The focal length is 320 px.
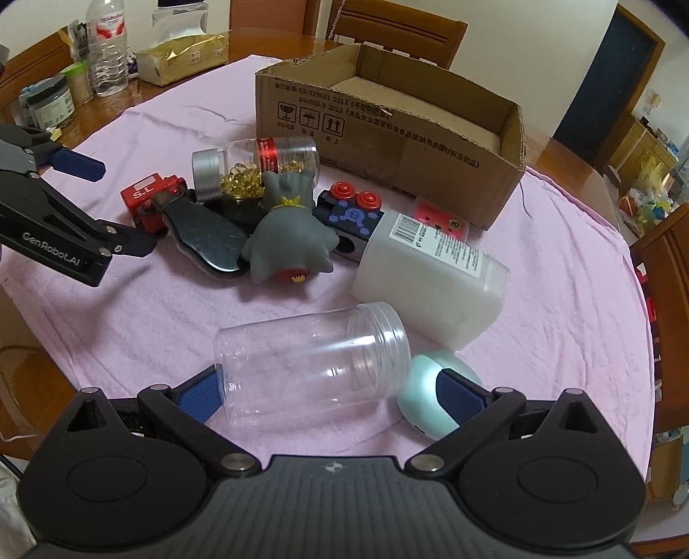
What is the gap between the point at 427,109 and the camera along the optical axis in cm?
38.5

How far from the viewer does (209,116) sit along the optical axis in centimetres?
31.7

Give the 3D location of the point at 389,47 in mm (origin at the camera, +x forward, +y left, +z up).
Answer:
(704, -155, 709)

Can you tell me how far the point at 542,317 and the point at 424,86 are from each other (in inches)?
14.28

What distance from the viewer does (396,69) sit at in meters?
0.381

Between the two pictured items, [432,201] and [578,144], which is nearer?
[432,201]

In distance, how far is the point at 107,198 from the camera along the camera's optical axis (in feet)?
0.755

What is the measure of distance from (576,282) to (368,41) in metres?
0.863

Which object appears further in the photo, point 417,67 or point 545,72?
point 545,72

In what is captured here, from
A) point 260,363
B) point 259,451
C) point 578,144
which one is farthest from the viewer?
point 578,144

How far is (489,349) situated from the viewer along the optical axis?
0.210m

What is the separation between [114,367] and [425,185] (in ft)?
0.904

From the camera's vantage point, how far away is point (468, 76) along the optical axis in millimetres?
1554

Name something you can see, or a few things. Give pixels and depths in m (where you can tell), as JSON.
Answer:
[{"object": "white bottle", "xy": [435, 275], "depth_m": 0.165}, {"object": "water bottle", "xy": [107, 47]}, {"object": "dark blue train car", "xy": [351, 214], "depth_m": 0.220}, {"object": "clear empty jar", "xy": [314, 361]}]

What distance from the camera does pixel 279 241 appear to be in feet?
0.611

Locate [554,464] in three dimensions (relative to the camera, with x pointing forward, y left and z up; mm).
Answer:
(47, -45, -34)

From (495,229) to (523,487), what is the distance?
28.7cm

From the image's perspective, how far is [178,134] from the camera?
291mm
